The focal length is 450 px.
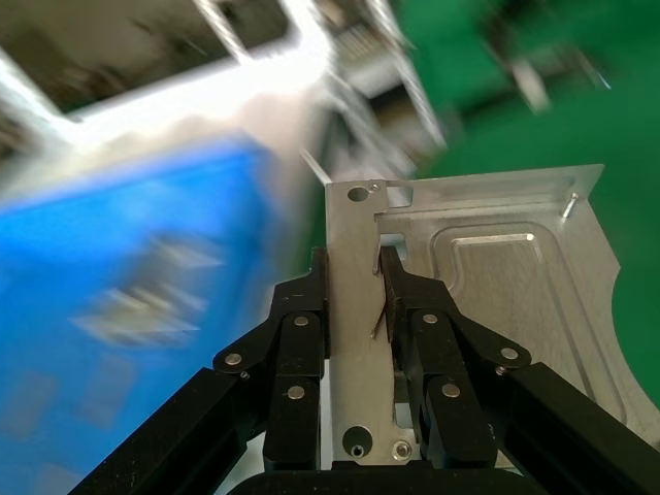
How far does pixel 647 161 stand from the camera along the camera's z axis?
480 mm

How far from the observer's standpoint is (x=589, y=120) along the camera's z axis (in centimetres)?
55.3

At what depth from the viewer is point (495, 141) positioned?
1.982ft

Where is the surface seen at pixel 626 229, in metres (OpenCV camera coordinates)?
(0.292, -0.018, 0.443)

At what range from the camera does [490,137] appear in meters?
0.618

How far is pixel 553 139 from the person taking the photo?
0.560 meters

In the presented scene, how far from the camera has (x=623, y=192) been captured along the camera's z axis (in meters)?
0.470

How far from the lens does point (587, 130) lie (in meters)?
0.544

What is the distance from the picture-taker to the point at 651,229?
432 mm

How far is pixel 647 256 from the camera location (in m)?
0.418
